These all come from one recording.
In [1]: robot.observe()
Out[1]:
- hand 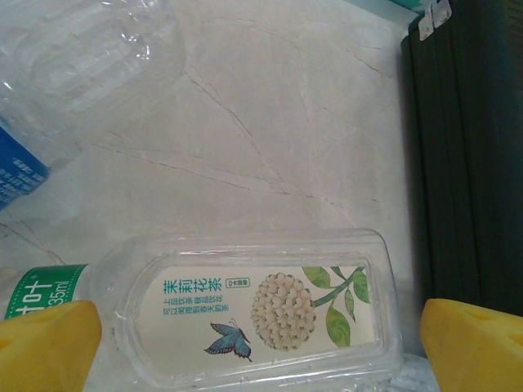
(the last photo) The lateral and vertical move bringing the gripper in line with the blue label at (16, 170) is 8.1 cm left and 3.4 cm up.
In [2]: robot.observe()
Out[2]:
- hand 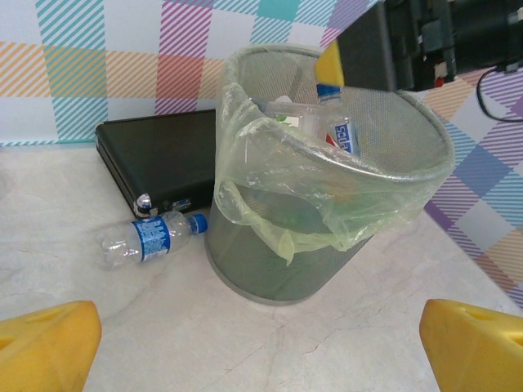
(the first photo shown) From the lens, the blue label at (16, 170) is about 10.6 cm away.
